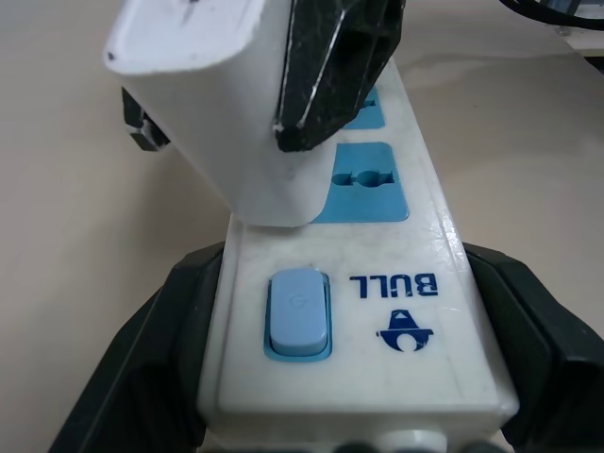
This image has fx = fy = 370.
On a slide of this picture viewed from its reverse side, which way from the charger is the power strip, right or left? left
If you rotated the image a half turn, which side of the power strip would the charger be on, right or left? right
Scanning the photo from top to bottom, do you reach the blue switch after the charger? yes
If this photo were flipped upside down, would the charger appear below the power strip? yes
